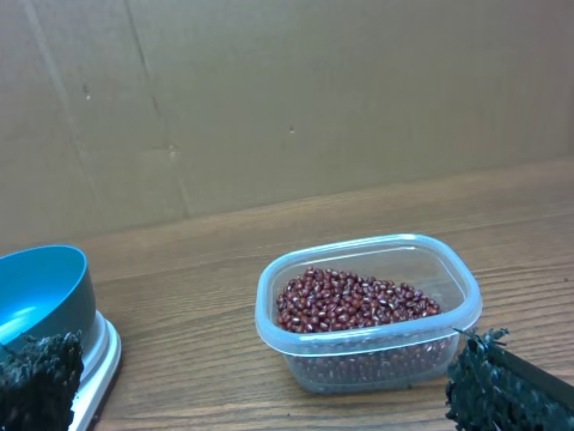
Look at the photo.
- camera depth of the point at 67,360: 3.4 in
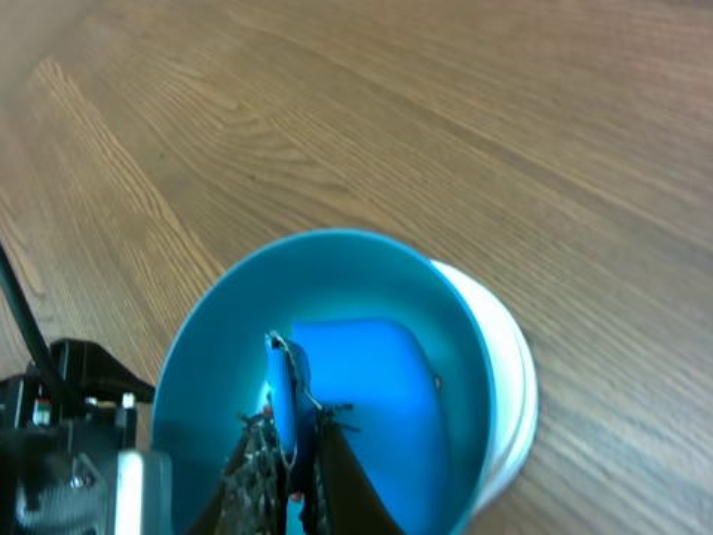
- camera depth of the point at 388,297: 10.5 in
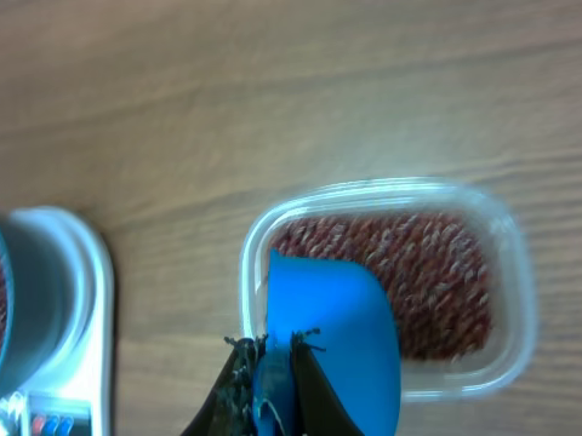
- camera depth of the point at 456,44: 11.8 in
